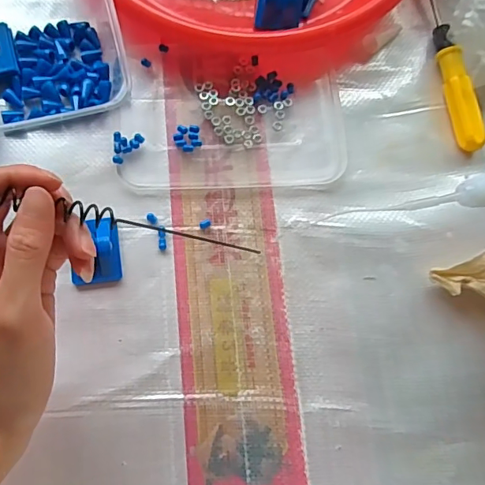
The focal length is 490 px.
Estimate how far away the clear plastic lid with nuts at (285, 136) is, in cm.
36.2
